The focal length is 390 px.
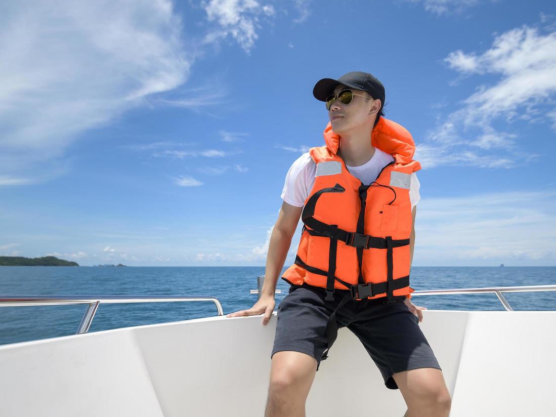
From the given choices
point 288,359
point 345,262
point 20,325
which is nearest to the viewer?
point 288,359

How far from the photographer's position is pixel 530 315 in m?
1.62

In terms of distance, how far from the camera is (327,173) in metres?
1.64

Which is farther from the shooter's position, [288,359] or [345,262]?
[345,262]

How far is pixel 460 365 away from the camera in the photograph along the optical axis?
5.67 feet

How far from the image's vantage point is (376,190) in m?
1.62

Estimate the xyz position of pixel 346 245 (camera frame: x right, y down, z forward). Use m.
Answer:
(0.28, 0.15, 1.56)

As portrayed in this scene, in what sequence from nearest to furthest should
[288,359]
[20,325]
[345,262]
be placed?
1. [288,359]
2. [345,262]
3. [20,325]

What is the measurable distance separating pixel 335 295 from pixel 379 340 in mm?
239

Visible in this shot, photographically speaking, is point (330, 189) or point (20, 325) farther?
point (20, 325)

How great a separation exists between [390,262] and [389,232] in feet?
0.41

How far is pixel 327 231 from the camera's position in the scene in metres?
1.57

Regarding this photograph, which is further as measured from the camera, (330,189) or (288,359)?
(330,189)

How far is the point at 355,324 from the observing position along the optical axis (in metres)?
1.53

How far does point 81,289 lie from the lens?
33.0 metres

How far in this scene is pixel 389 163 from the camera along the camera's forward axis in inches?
69.5

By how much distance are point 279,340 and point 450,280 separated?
117 feet

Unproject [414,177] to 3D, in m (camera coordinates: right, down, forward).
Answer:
(0.64, -0.14, 1.77)

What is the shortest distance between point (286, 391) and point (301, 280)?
480 millimetres

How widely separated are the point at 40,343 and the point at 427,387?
1.19m

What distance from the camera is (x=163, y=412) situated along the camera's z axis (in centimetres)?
134

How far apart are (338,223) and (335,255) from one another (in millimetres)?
135

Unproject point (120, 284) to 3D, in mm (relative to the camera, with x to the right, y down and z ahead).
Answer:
(-13454, 6538, 33432)
